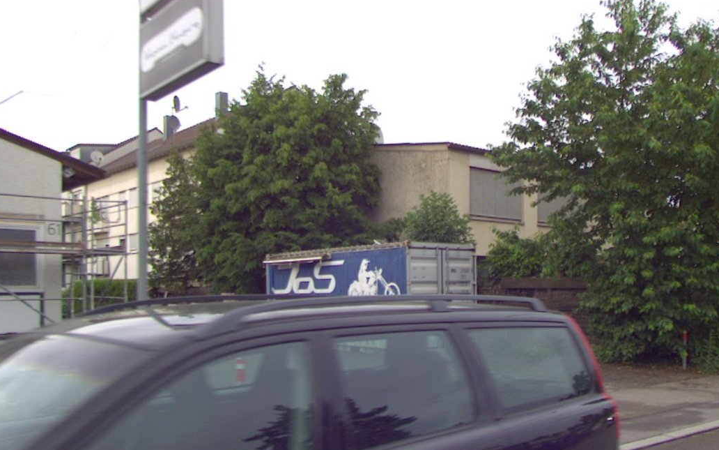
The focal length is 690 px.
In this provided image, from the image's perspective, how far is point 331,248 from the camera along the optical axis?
59.4 feet

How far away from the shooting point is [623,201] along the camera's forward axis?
12629 millimetres

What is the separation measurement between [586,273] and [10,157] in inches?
488

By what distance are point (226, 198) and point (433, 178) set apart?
7.10 metres

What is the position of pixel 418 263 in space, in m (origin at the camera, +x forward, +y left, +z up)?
(16.11, -1.36, -0.87)

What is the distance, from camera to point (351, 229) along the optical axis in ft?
70.9

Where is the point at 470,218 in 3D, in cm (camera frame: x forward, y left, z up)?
(2280, -363, 20)

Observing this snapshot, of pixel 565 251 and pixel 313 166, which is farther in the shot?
pixel 313 166

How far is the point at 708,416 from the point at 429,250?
28.4 ft

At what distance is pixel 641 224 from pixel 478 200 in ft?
35.2

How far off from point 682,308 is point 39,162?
1344cm

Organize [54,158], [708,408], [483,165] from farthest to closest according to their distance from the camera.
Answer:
[483,165]
[54,158]
[708,408]

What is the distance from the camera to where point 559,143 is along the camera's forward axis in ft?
45.3

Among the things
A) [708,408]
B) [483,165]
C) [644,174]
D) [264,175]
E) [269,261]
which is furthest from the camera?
[483,165]

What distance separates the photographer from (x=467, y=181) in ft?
74.6

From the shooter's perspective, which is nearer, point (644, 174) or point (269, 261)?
point (644, 174)

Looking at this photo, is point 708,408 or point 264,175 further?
point 264,175

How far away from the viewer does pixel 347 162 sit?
893 inches

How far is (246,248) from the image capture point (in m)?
21.7

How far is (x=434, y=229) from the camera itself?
18565mm

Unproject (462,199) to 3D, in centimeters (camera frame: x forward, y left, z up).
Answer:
(2256, -332, 75)

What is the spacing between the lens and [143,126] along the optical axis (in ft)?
25.2

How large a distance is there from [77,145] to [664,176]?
4554 cm
